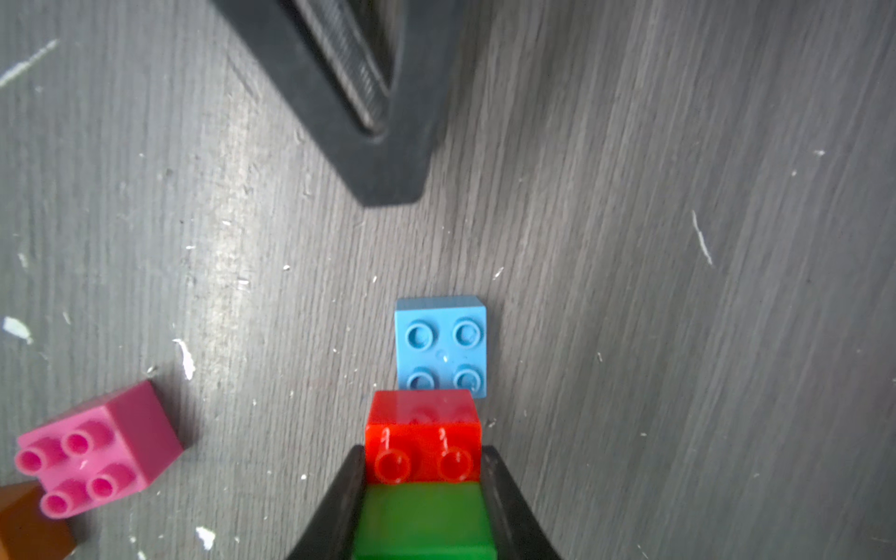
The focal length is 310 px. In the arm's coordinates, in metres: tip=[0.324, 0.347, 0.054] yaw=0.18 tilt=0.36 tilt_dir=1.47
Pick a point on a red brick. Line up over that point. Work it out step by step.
Red brick: at (423, 411)
Spot straight below the gripper: (437, 460)
Gap right in the picture ≈ -0.005 m
Gap up in the picture ≈ 0.017 m
Picture right, in the arm's axes = (cos(yaw), sin(yaw)) = (cos(0.18), sin(0.18)) = (0.984, 0.179)
Picture up, in the arm's axes = (-sin(yaw), cos(yaw)) = (-0.179, 0.984)
Move = gap right × picture right + gap up × picture up = -0.005 × (0.984, 0.179) + 0.017 × (-0.179, 0.984) = (-0.008, 0.016) m
New position = tip + move = (0.324, 0.347) + (-0.008, 0.016) = (0.316, 0.363) m
Length of the move = √((-0.008)² + 0.016²) = 0.018 m
Lined up before the move (within 0.02 m)? 0.018 < 0.02, so yes
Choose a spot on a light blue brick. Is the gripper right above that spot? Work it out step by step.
Light blue brick: at (440, 343)
Spot straight below the gripper: (437, 460)
Gap right in the picture ≈ 0.002 m
Gap up in the picture ≈ 0.029 m
Picture right, in the arm's axes = (cos(yaw), sin(yaw)) = (cos(0.18), sin(0.18)) = (0.984, 0.179)
Picture up, in the arm's axes = (-sin(yaw), cos(yaw)) = (-0.179, 0.984)
Move = gap right × picture right + gap up × picture up = 0.002 × (0.984, 0.179) + 0.029 × (-0.179, 0.984) = (-0.003, 0.029) m
New position = tip + move = (0.324, 0.347) + (-0.003, 0.029) = (0.321, 0.376) m
Length of the move = √((-0.003)² + 0.029²) = 0.029 m
Lined up (within 0.02 m)? 0.029 ≥ 0.02, so no
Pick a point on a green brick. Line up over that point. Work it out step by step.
Green brick: at (424, 519)
Spot straight below the gripper: (437, 460)
Gap right in the picture ≈ -0.006 m
Gap up in the picture ≈ 0.001 m
Picture right, in the arm's axes = (cos(yaw), sin(yaw)) = (cos(0.18), sin(0.18)) = (0.984, 0.179)
Picture up, in the arm's axes = (-sin(yaw), cos(yaw)) = (-0.179, 0.984)
Move = gap right × picture right + gap up × picture up = -0.006 × (0.984, 0.179) + 0.001 × (-0.179, 0.984) = (-0.006, 0.000) m
New position = tip + move = (0.324, 0.347) + (-0.006, 0.000) = (0.318, 0.347) m
Length of the move = √((-0.006)² + 0.000²) = 0.006 m
Lined up before the move (within 0.02 m)? 0.006 < 0.02, so yes
